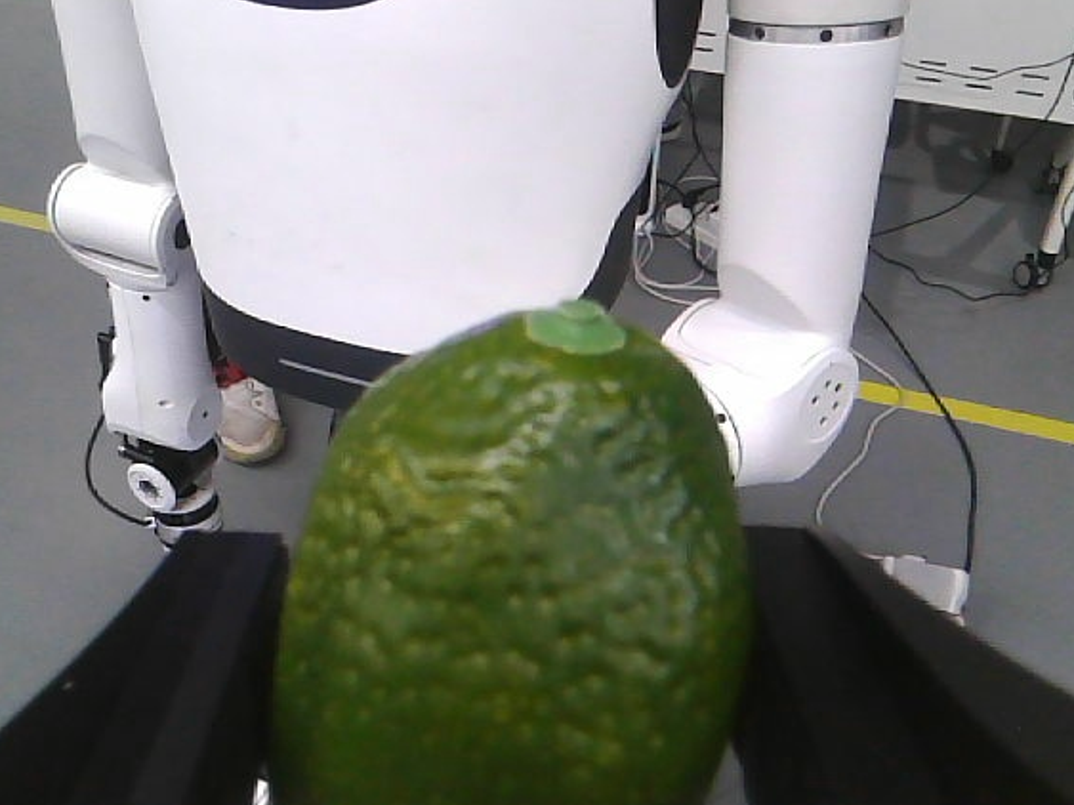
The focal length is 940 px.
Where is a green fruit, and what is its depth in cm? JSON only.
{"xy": [516, 624], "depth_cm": 8.9}
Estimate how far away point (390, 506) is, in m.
0.095
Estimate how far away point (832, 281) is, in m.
0.513
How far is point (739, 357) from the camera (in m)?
0.529
